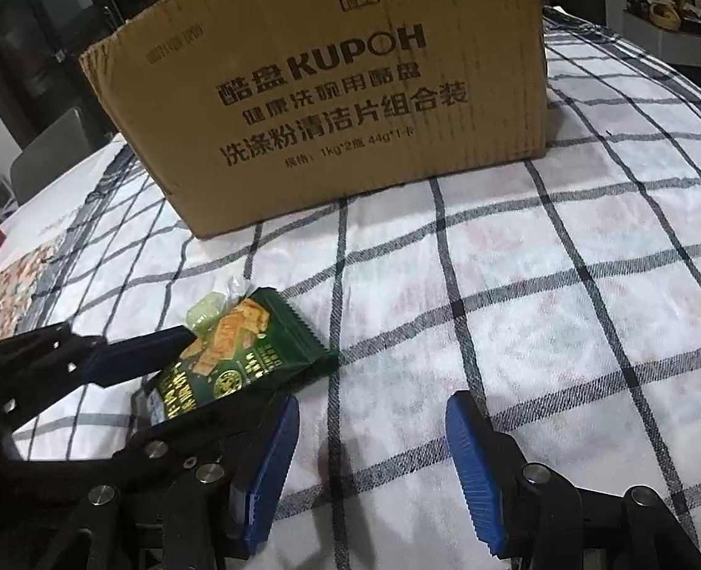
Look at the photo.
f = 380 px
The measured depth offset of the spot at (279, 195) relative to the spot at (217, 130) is 3.9 cm.
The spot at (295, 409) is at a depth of 11.7 cm.
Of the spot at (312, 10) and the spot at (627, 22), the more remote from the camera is the spot at (627, 22).
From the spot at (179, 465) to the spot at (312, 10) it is 18.6 cm.
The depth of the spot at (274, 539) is 12.2 cm.
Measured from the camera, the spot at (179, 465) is 10.5 cm away.
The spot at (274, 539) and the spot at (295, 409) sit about 5.9 cm from each other.
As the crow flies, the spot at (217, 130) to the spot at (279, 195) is 5.6 cm.
